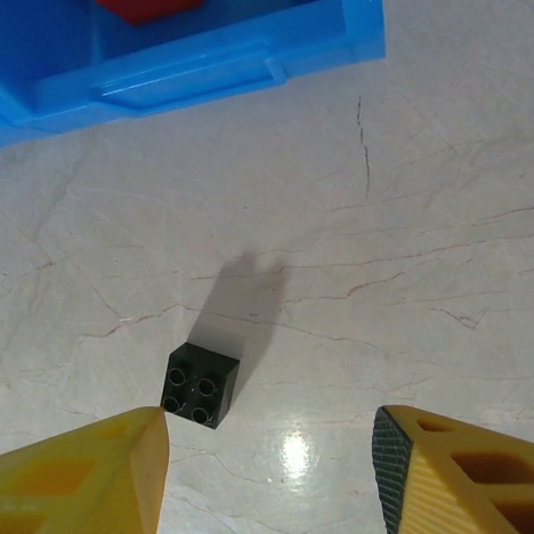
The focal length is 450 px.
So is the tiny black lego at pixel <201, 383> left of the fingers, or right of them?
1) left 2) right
1)
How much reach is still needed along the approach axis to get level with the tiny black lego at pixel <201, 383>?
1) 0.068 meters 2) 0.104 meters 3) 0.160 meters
2)
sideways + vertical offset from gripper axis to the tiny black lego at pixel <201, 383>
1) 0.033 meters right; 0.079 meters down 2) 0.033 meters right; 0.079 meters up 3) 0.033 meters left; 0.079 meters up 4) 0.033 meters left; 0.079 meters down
4)
